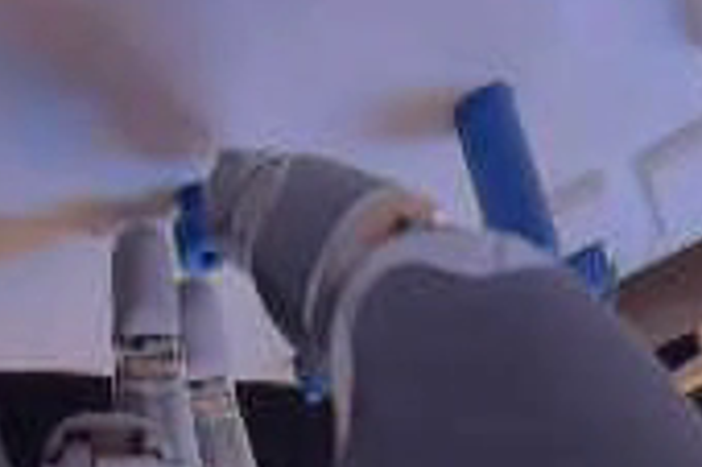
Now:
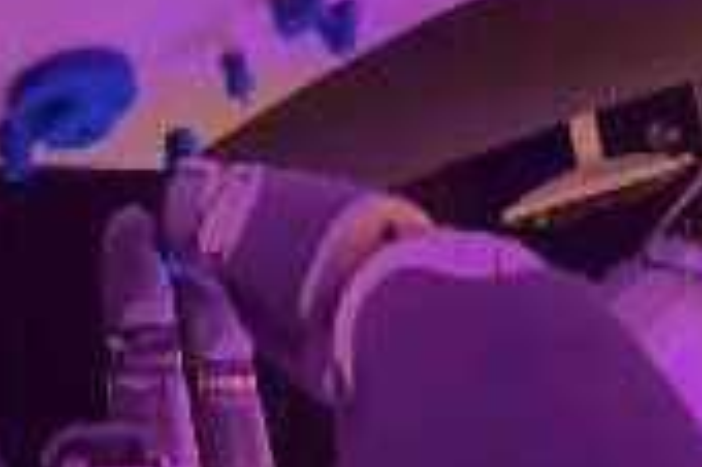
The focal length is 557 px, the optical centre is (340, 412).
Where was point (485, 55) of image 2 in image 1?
[678, 285]
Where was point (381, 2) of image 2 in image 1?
[632, 259]
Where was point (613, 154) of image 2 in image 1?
out of view
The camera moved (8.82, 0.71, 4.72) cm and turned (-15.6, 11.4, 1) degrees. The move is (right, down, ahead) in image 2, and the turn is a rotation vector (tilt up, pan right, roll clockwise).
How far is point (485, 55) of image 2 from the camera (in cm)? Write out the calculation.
Same point in image 1: (678, 285)
Lens distortion: too large to triangulate
Depth by eye ≈ 36.7 cm
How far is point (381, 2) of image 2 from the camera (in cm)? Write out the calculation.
Same point in image 1: (632, 259)
Lens distortion: too large to triangulate
Depth by eye ≈ 24.7 cm
